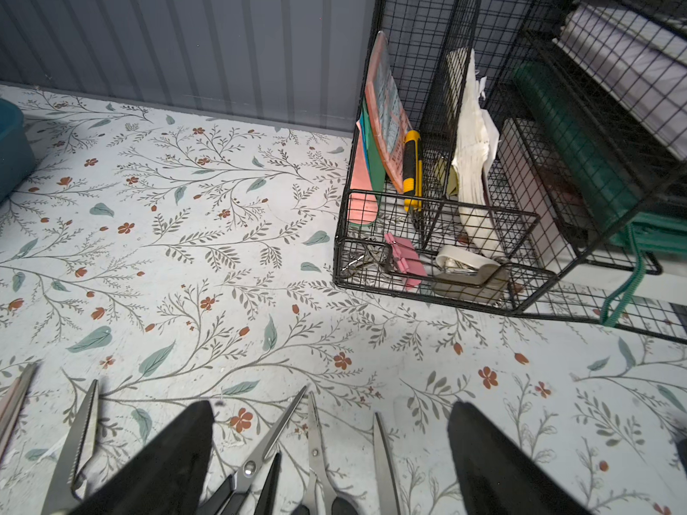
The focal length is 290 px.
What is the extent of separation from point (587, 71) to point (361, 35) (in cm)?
26.5

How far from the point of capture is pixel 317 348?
262 millimetres

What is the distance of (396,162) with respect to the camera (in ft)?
1.172

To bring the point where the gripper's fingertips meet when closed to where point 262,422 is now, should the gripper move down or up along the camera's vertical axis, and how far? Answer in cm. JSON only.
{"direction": "down", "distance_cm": 7.0}

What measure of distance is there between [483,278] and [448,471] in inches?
5.90

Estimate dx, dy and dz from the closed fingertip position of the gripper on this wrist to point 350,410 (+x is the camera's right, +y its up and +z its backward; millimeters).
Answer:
(7, -65, -139)

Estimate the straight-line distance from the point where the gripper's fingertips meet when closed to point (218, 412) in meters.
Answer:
0.173

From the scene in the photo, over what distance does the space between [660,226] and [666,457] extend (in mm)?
168

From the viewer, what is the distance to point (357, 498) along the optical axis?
0.668 feet

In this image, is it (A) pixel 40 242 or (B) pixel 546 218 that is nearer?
(B) pixel 546 218

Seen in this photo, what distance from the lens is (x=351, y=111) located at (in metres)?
0.472

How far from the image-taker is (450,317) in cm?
29.0

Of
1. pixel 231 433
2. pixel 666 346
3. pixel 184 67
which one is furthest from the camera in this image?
pixel 184 67

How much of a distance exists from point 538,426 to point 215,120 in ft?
1.767

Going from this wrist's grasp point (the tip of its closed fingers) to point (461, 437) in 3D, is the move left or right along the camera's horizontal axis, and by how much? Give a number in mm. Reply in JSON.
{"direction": "right", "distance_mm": 39}

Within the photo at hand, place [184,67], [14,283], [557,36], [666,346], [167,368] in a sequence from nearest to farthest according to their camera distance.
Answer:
1. [167,368]
2. [14,283]
3. [666,346]
4. [557,36]
5. [184,67]

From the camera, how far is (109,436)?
0.210 meters

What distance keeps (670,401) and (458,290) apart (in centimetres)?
19.6

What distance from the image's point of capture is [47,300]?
0.866 feet

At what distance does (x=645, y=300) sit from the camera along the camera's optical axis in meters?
0.320

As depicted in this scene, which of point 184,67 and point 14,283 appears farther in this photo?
point 184,67

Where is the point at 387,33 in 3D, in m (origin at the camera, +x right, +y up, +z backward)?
(0.059, 0.281, -0.385)

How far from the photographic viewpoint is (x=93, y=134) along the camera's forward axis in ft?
1.351

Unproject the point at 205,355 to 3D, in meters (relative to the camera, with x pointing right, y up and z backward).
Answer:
(-0.121, -0.079, -0.249)

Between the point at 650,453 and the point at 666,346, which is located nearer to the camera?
the point at 650,453

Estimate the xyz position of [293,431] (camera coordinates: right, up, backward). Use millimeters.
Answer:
(-39, -124, -222)

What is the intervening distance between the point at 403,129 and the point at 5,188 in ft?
1.626
